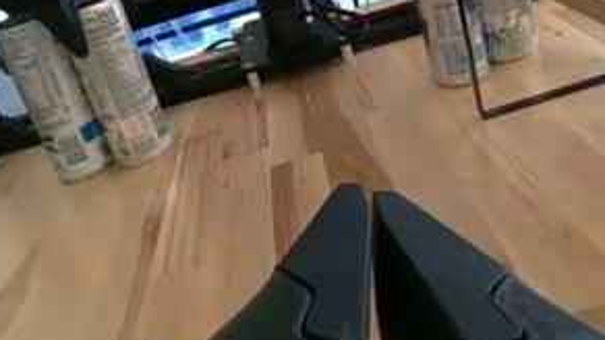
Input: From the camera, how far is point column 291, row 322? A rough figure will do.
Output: 6 cm
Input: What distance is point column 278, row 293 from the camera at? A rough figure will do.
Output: 7 cm
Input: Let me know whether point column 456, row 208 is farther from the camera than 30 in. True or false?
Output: False
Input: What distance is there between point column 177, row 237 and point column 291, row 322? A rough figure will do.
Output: 45 cm
